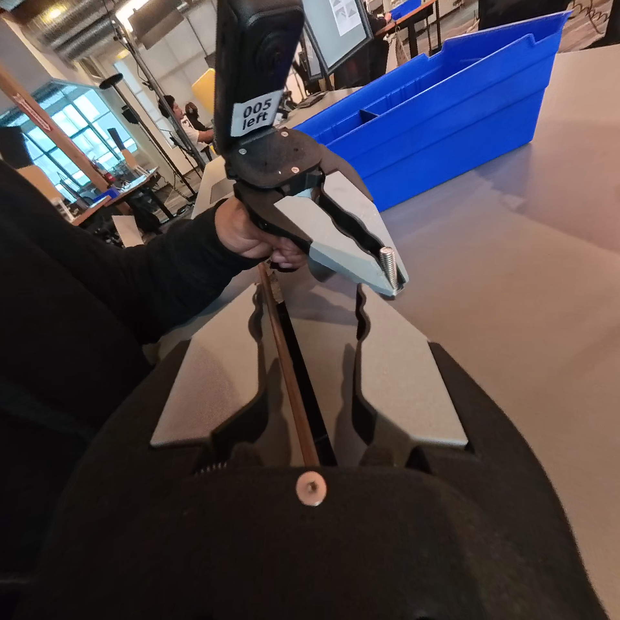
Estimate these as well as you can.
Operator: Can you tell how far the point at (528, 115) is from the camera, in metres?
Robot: Roughly 0.276 m
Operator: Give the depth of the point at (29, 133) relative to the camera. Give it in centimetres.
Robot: Roughly 426.7 cm
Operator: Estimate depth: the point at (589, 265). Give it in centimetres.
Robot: Roughly 17.5 cm
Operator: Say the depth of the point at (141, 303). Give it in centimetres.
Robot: Roughly 32.6 cm
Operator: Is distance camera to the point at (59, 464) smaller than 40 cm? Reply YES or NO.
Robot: YES
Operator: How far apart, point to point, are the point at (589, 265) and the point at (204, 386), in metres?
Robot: Roughly 0.246 m
